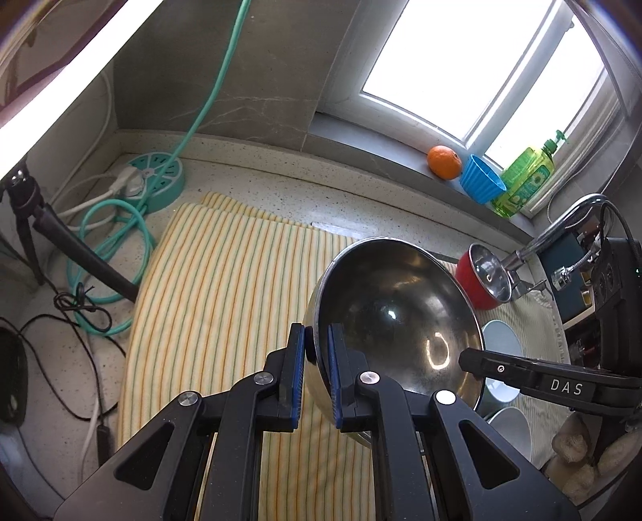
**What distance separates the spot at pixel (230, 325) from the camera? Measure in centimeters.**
21.2

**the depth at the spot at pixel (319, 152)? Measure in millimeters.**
377

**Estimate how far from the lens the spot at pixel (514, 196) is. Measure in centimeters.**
42.9

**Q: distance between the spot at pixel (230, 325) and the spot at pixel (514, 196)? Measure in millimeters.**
630

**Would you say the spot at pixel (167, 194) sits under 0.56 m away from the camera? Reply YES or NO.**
YES

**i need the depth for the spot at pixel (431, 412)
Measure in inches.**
2.5

